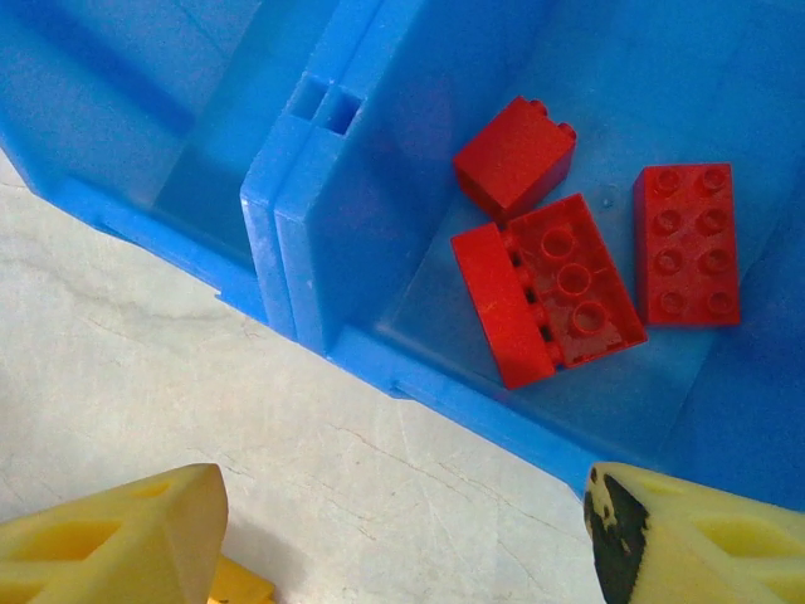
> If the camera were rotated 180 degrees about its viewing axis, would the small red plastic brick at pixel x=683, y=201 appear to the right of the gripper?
No
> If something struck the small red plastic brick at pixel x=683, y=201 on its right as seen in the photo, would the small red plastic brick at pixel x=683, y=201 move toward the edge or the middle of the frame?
The middle
